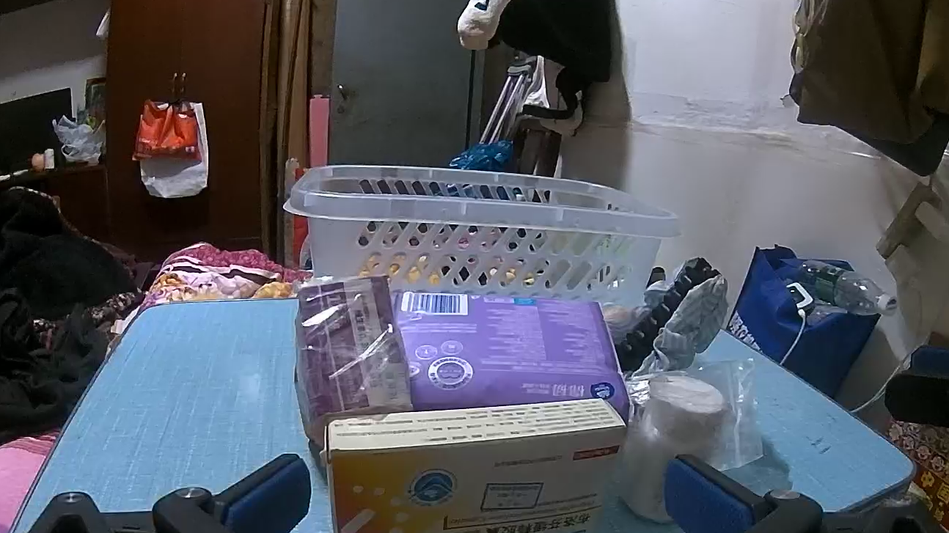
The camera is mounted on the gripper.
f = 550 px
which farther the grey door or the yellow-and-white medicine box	The grey door
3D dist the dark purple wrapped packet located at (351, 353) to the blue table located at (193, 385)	190 mm
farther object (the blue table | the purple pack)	The blue table
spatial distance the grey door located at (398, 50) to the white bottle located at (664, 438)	2757 mm
